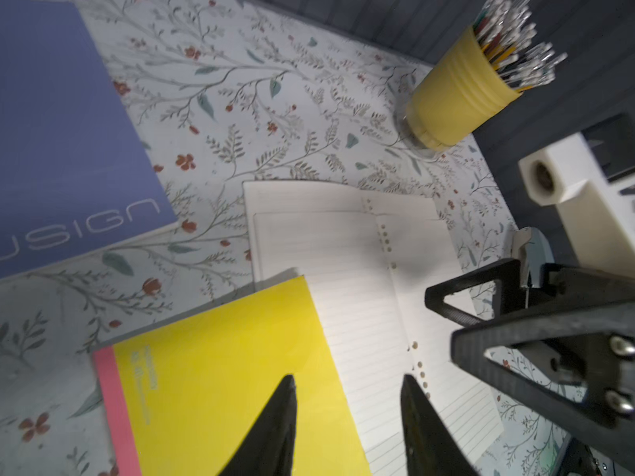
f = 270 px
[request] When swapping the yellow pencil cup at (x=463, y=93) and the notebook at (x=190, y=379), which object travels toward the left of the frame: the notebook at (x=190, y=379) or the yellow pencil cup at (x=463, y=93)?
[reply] the yellow pencil cup
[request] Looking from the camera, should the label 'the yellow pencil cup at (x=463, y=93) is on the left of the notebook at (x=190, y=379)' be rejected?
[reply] yes
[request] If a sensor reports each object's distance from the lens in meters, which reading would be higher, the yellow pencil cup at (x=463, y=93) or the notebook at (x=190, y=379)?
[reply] the yellow pencil cup
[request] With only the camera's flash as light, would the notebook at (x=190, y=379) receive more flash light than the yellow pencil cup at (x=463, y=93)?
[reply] yes
